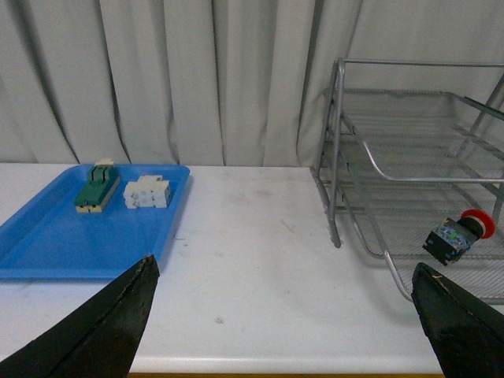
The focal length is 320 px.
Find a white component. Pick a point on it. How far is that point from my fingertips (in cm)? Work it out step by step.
Where the fingertips would meet: at (279, 259), depth ≈ 10.2 cm
White component: at (147, 194), depth ≈ 56.8 cm
Ahead = object depth − fingertip depth = 56.8 − 10.2 = 46.6 cm
Right of the fingertips ≈ -19.7 cm
Down from the fingertips ≈ -2.1 cm
Total distance = √(ahead² + right² + down²) = √(46.6² + (-19.7)² + (-2.1)²) = 50.6 cm
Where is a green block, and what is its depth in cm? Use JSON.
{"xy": [96, 189], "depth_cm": 58.6}
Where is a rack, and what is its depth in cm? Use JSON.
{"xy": [339, 157], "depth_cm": 50.9}
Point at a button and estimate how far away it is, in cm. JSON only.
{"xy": [459, 237], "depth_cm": 34.8}
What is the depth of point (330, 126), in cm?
61.1
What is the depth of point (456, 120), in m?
0.648
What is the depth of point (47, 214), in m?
0.573
